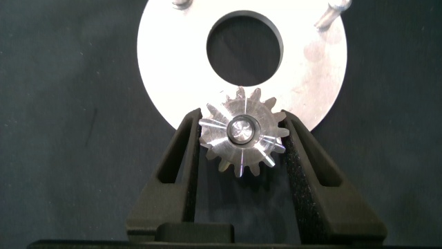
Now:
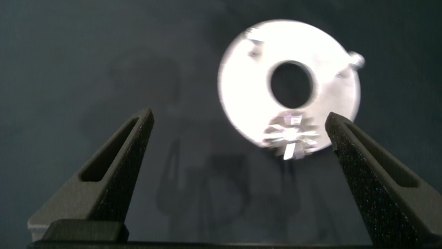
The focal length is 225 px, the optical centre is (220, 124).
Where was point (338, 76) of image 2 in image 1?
[315, 29]
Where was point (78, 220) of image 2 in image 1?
on the gripper
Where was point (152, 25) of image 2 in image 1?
out of view
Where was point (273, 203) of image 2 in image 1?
[230, 227]
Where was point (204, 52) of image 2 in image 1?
[103, 11]
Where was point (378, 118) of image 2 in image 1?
[376, 87]
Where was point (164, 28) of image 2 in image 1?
out of view
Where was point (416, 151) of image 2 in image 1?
[428, 129]
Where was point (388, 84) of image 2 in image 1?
[389, 34]
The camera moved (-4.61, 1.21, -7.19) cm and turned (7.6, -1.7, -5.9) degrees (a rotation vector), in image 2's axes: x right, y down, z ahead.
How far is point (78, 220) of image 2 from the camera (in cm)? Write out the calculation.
Match in image 1: it moves with the camera, so can't triangulate
Estimated depth ~ 6.2 cm
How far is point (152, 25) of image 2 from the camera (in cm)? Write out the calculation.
Match in image 1: out of view, so can't triangulate
Estimated depth ~ 22.2 cm
